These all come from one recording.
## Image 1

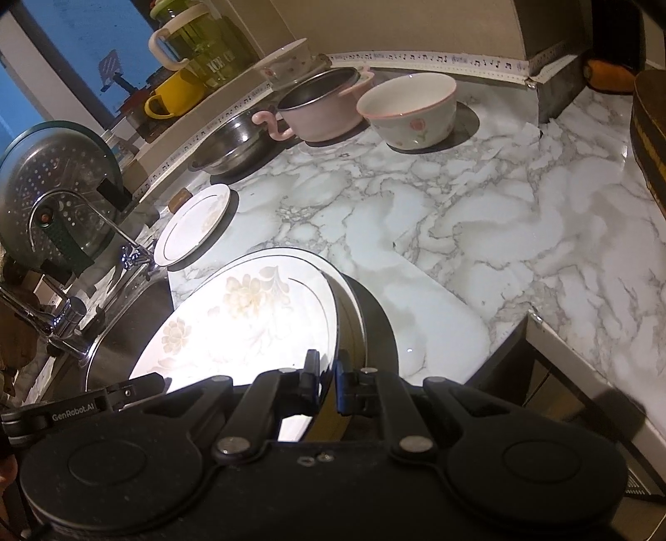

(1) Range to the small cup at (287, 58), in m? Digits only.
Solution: 0.415
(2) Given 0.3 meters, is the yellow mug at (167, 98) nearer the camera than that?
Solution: Nope
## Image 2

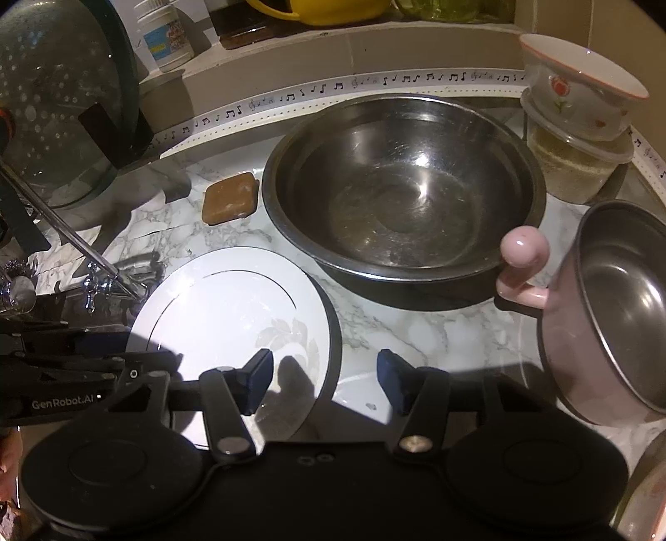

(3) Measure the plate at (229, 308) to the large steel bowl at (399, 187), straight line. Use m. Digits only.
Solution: 0.163
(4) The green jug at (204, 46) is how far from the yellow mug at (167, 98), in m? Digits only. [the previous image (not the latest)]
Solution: 0.126
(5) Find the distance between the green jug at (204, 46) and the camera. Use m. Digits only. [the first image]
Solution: 0.432
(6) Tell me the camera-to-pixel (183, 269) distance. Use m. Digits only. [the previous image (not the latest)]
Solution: 0.389
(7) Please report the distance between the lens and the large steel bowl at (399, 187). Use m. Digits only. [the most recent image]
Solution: 0.242
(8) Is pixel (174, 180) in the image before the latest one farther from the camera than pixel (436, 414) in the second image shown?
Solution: Yep
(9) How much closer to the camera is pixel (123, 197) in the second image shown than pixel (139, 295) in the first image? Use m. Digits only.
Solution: 0.173
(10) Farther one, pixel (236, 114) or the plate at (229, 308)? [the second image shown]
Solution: pixel (236, 114)
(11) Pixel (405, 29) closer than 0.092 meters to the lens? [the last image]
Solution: Nope
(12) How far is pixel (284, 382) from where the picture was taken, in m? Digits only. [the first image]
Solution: 0.096
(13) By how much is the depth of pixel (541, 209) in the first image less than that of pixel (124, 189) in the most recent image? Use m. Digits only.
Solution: 0.091
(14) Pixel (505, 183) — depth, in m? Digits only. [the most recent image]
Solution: 0.184
